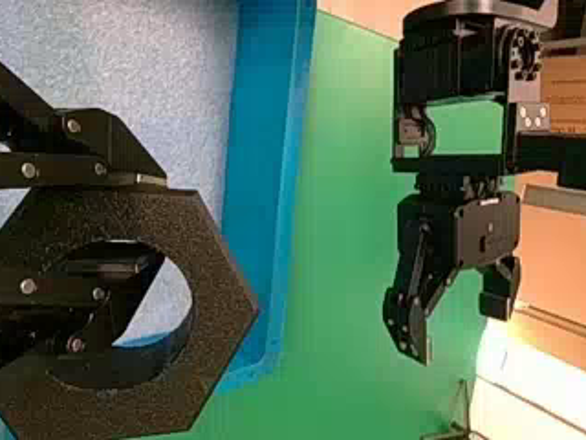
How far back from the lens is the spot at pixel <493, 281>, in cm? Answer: 33.1cm
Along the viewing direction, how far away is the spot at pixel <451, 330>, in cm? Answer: 84.2cm
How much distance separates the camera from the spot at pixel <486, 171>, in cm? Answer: 24.1cm
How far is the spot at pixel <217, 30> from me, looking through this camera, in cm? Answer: 37.5cm
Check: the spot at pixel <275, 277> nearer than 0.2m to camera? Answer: no
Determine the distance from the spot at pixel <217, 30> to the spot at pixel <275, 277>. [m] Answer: 0.237m
